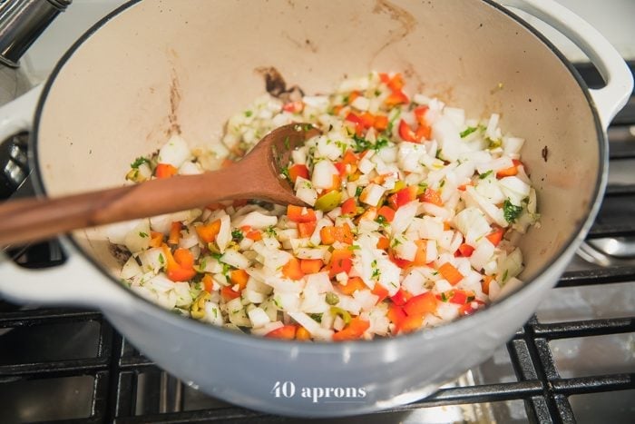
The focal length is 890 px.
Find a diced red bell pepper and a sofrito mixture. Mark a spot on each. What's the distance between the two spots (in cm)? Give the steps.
Diced red bell pepper: pixel (352, 330), depth ≈ 40.9 cm
Sofrito mixture: pixel (356, 224), depth ≈ 45.4 cm
Difference across the image ≈ 4.8 cm
Depth difference = 45.4 − 40.9 = 4.5 cm
Straight-line distance = √(difference across the image² + depth difference²) = √(4.8² + 4.5²) = 6.6 cm
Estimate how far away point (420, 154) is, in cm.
47.9
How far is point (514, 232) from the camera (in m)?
0.456
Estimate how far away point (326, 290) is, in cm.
42.5
